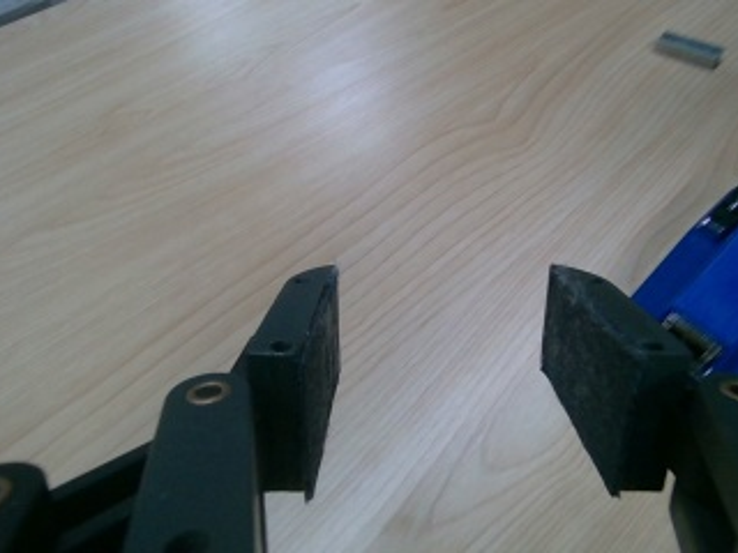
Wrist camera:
If I'm looking through this camera, how far away is the surface at (x=473, y=349)? Give it in m.
=> about 0.202 metres
Give me the range from the camera to the surface at (x=646, y=86). Give it in m.
=> about 0.285 metres
How much distance lies between the surface at (x=513, y=203) and the surface at (x=646, y=86), point to point? Give it in m.
=> about 0.126 metres
What's the camera depth reading for the surface at (x=56, y=238)? Give it in m.
=> about 0.260 metres
How long would a straight line from the surface at (x=614, y=141) to the surface at (x=56, y=238) be? Give it in m.
=> about 0.295 metres
i need the depth for the surface at (x=330, y=74)
Give it in m.
=> about 0.319 metres
